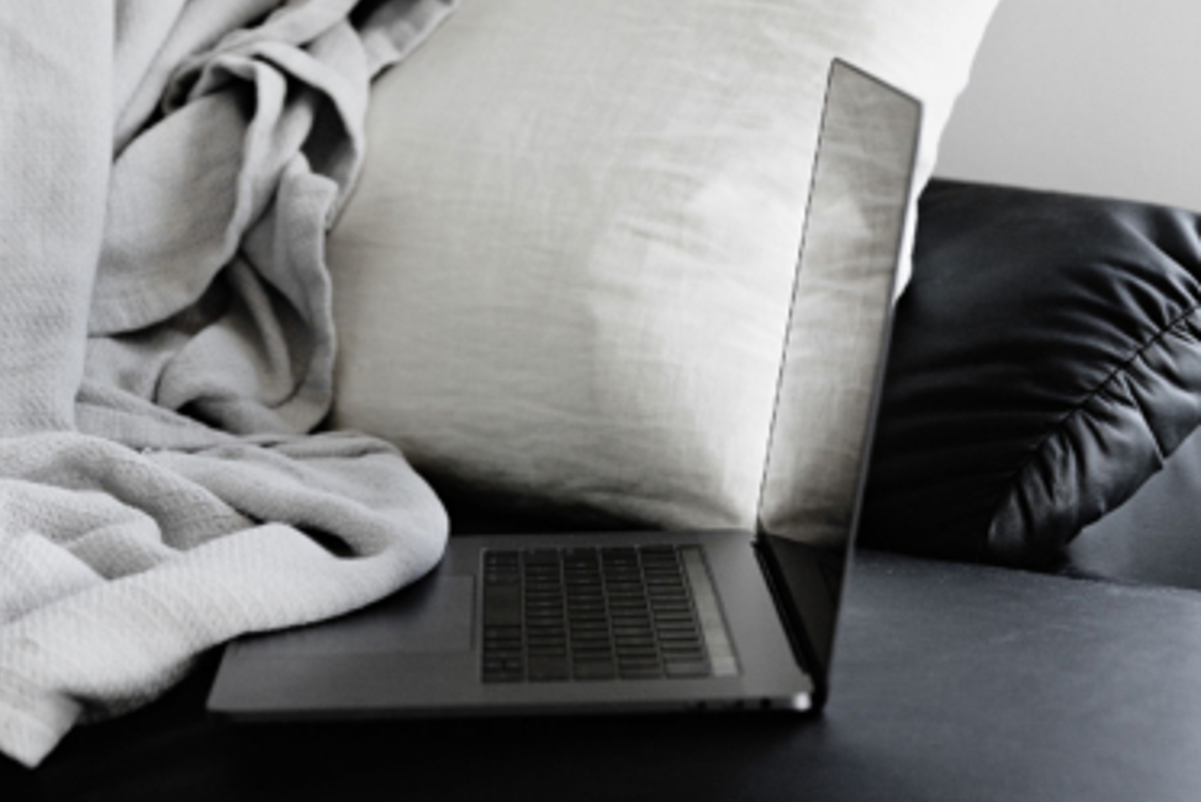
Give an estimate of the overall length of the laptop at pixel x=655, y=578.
34.1 centimetres
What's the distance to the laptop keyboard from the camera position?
98.0 centimetres
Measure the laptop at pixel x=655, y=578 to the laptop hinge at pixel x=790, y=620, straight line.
6.7 centimetres
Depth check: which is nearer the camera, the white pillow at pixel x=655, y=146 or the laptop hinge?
the laptop hinge
